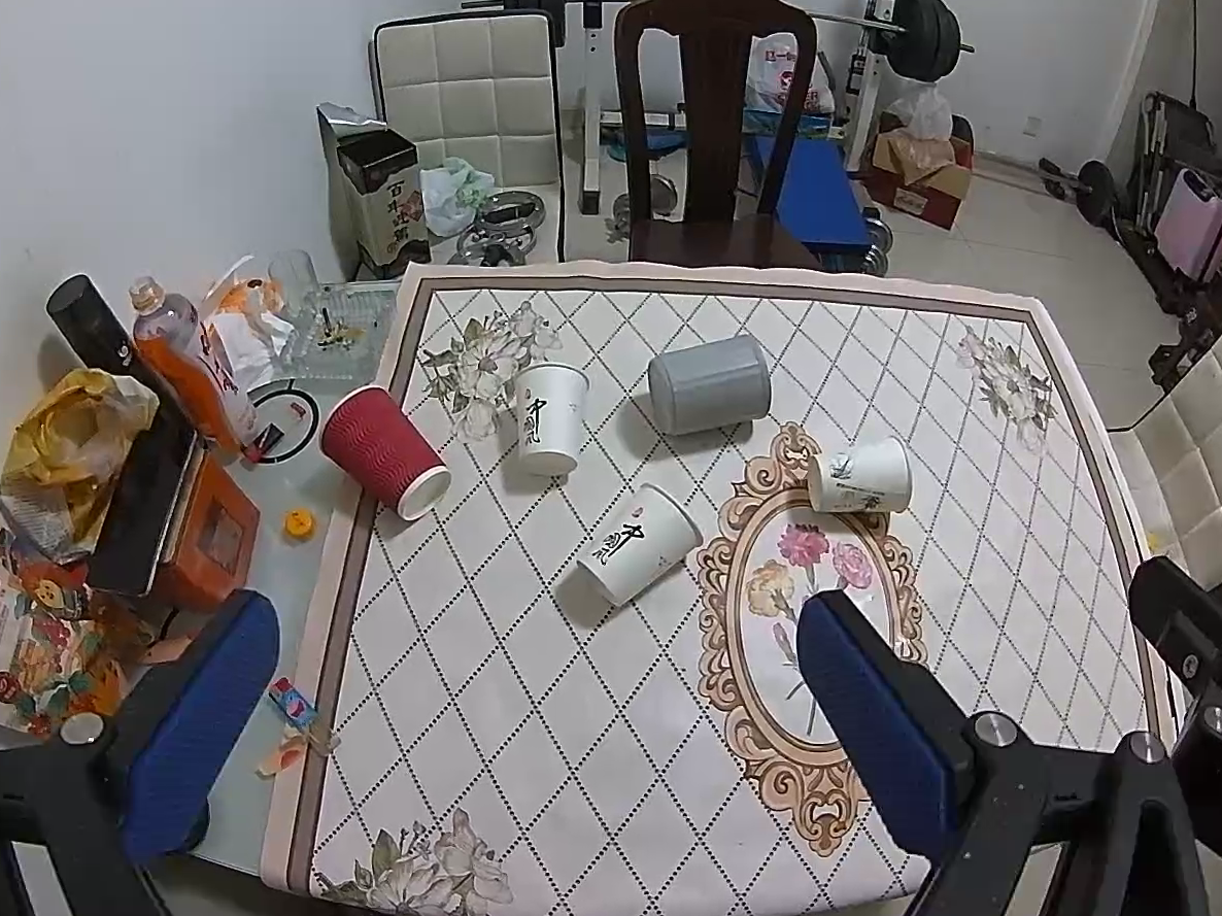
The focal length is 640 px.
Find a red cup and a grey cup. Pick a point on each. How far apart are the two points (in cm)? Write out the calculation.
Red cup: pixel (384, 449), depth ≈ 56.1 cm
Grey cup: pixel (710, 387), depth ≈ 57.4 cm
Difference across the image ≈ 30.4 cm
Depth difference = 57.4 - 56.1 = 1.3 cm
Total distance = √(difference across the image² + depth difference²) = √(30.4² + 1.3²) = 30.4 cm
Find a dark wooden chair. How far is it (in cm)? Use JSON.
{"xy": [710, 125], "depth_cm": 120.4}
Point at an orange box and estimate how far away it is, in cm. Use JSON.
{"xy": [199, 545], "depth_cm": 49.0}
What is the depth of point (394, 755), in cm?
46.0
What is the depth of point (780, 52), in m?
1.782
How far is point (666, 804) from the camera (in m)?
0.421
